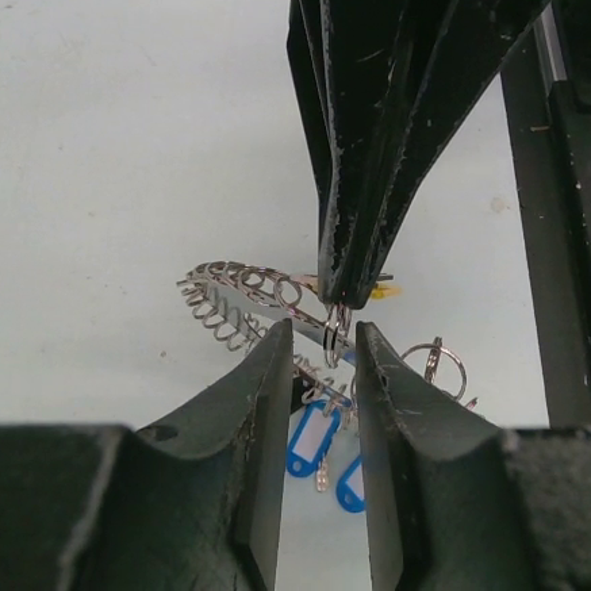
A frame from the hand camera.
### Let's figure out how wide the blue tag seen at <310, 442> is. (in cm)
2.2 centimeters.

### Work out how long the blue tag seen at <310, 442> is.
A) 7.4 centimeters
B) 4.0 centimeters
B

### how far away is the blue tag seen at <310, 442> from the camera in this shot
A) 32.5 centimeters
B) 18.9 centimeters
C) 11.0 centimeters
A

